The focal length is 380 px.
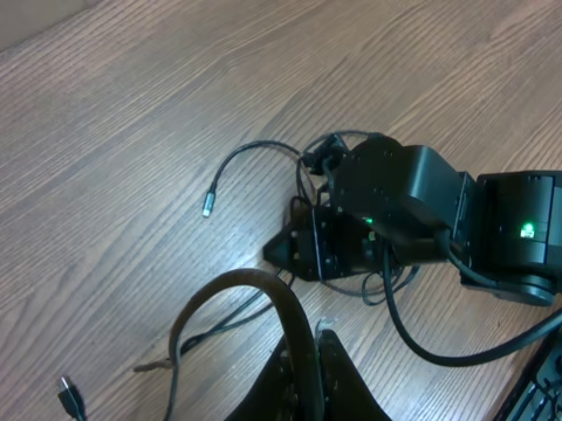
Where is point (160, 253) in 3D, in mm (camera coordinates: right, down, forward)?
(-137, 49, 452)

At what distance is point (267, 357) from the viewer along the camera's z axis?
0.441m

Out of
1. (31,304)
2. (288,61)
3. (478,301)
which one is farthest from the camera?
(288,61)

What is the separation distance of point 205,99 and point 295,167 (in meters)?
0.147

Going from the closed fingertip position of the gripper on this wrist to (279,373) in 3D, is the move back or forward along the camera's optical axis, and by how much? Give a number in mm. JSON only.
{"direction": "back", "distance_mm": 26}

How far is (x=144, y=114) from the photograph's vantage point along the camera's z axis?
0.490 m

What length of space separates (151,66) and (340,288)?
0.375m

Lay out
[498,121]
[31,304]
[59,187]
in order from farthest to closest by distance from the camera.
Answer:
[498,121], [59,187], [31,304]

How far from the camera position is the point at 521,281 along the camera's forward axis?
224mm

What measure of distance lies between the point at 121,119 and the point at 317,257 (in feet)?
1.023

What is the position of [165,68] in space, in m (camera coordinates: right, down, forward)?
(-0.149, -0.185, 0.510)

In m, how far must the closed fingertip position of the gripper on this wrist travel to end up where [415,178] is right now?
0.150

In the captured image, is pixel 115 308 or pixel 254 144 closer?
pixel 115 308

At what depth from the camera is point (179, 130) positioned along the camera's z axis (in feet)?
1.613

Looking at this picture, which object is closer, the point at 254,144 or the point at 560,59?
the point at 254,144

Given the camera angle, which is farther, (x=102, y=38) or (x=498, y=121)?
(x=498, y=121)

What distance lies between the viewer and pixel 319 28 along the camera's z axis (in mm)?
564

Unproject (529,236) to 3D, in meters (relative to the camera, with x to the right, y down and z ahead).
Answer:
(0.153, 0.016, 0.220)

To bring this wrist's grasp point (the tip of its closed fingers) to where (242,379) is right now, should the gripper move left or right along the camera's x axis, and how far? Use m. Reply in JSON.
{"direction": "left", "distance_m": 0.050}

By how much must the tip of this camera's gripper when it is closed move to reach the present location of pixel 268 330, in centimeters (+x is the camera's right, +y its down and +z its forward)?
(-2.1, 10.7, 35.3)

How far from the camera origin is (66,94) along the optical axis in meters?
0.481

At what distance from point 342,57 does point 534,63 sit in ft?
1.172

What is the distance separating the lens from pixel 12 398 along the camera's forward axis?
0.397m

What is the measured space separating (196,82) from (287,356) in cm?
49.2

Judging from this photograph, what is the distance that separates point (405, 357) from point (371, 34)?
0.472 metres

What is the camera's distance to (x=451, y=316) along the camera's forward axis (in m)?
0.487

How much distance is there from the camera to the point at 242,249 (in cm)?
46.6
